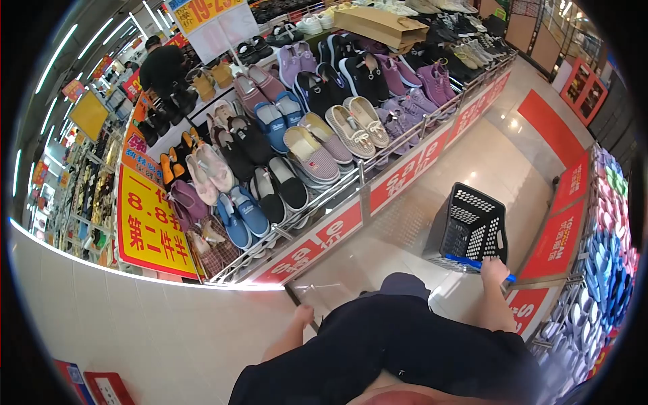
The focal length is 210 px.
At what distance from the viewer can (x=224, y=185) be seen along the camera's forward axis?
0.73 metres

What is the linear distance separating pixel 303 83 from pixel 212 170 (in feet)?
1.61

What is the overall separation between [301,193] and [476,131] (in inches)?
80.51

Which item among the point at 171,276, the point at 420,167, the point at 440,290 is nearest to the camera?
the point at 171,276

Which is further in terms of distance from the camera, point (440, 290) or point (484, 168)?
point (440, 290)

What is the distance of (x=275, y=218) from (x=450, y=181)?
1.75 m

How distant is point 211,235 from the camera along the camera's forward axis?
0.71 metres

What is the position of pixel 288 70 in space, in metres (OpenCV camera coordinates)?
(-0.179, -0.581, 0.776)

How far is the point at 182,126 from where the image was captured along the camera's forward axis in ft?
2.58

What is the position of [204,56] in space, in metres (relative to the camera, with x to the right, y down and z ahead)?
(-0.568, -0.665, 0.648)

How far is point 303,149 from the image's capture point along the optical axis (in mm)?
692

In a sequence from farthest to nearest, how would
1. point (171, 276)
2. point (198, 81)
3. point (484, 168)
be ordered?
point (484, 168) → point (198, 81) → point (171, 276)

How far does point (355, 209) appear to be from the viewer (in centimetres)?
102.2

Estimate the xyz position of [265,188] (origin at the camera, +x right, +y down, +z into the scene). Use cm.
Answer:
(-22.8, -4.9, 72.0)

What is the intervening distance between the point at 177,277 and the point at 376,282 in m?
1.26

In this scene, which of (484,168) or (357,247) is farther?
(484,168)

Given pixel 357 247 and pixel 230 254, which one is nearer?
pixel 230 254

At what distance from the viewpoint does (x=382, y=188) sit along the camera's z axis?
102.5 centimetres

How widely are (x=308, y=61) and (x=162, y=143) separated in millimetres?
826

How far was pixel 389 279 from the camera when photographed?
2.742 feet

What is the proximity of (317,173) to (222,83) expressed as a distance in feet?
2.19

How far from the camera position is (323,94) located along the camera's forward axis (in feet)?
2.30

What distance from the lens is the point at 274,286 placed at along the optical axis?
1.15 metres
